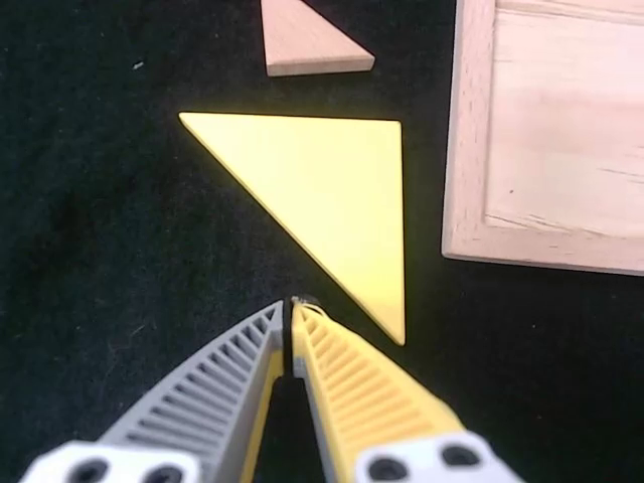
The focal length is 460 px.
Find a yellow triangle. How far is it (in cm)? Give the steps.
Pixel: (332, 191)
Edges: (288, 232), (399, 123)
Span in the image = √((399 - 288)² + (232 - 123)²) = 156 px
Physical span ≈ 4.9 cm
Depth = focal length × physical span / span in the image = 460 × 4.9 / 156 = 14.4 cm
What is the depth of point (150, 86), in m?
0.145
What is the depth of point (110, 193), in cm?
14.2
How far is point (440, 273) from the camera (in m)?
0.140
